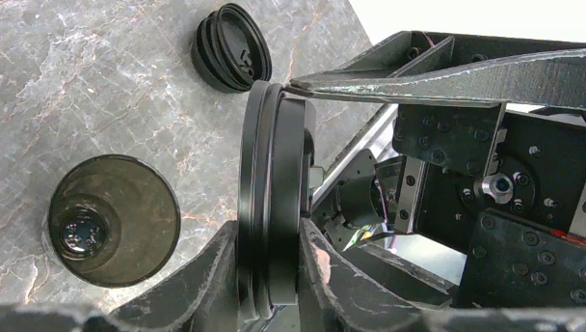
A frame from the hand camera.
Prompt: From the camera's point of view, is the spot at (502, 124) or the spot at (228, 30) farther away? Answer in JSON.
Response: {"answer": "spot at (228, 30)"}

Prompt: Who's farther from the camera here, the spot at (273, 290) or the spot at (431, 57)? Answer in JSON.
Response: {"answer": "spot at (431, 57)"}

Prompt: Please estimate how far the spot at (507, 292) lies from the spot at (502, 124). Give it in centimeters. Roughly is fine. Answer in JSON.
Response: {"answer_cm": 8}

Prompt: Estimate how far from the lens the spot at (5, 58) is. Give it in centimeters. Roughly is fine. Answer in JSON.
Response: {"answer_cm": 33}

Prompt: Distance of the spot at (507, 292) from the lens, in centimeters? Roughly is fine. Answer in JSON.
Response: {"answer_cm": 19}

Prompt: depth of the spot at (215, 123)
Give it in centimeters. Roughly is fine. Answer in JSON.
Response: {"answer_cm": 46}

